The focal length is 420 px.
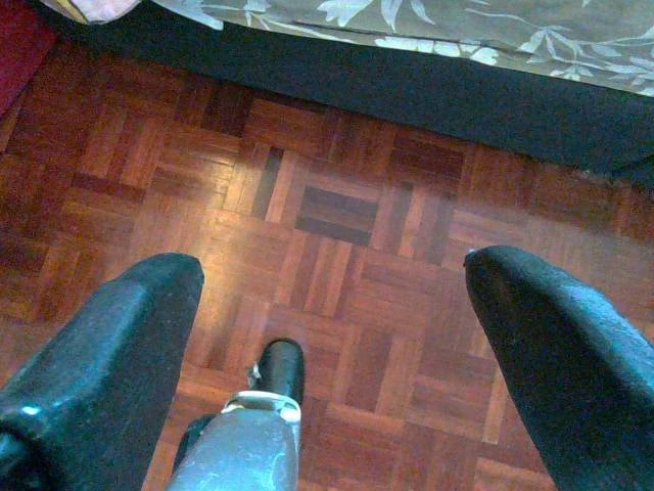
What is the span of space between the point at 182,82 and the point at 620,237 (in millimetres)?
796

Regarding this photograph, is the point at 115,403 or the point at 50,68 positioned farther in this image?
the point at 50,68

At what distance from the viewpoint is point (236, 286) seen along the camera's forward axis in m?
0.663

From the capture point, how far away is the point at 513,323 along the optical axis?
0.083 m

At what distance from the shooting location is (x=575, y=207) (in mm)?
698

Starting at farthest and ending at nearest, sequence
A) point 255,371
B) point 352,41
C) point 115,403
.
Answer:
point 255,371
point 352,41
point 115,403

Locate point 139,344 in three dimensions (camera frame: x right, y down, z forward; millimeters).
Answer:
(-30, 17, 67)

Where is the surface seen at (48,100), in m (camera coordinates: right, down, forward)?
(-0.464, -0.236, 0.687)

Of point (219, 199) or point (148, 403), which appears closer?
point (148, 403)

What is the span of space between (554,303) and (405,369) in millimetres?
621

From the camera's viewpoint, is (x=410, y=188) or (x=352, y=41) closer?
(x=352, y=41)

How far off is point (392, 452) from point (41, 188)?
719mm

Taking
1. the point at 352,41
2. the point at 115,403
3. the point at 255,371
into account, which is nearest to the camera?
the point at 115,403

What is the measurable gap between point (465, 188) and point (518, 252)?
2.097 feet

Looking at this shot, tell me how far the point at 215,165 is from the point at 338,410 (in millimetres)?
448

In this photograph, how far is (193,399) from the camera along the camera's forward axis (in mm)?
646

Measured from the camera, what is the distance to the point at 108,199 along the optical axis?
2.213ft

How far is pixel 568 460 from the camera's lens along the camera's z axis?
68 mm

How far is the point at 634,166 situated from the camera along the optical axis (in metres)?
0.693

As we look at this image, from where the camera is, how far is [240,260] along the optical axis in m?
0.668

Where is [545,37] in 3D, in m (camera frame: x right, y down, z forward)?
(0.248, -0.228, 0.455)

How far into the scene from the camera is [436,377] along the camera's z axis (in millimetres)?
660

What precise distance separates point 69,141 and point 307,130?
39.7 cm
